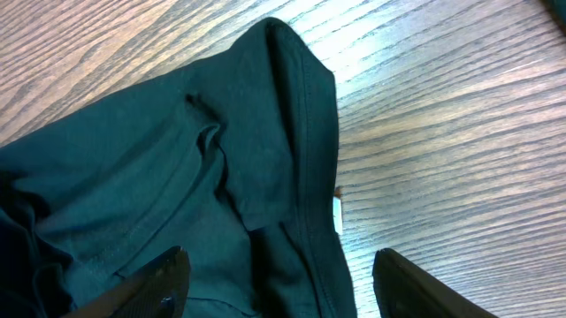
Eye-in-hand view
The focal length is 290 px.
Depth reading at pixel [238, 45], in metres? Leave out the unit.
0.176

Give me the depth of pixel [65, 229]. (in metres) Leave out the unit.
0.223

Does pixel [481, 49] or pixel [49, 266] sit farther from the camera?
pixel [49, 266]

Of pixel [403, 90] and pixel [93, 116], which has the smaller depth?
pixel [403, 90]

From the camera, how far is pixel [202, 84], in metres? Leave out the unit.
0.190

